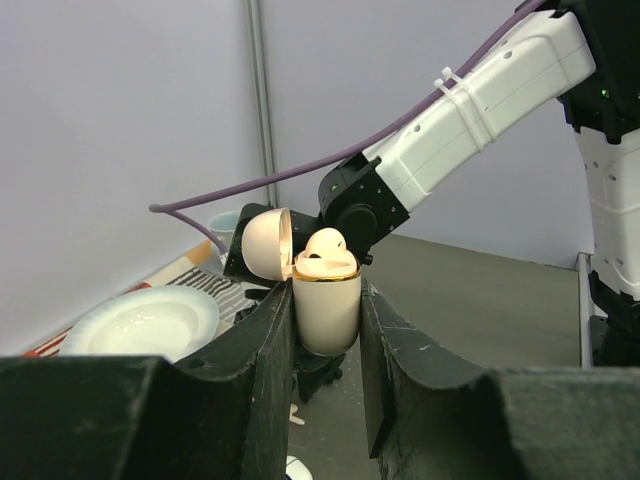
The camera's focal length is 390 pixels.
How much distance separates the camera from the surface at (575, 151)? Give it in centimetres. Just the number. 69
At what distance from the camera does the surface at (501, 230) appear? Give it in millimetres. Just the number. 808
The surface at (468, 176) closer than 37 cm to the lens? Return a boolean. false
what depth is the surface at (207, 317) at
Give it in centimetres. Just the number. 57
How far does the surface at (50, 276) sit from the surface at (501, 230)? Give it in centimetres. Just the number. 83
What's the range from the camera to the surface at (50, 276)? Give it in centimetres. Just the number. 61
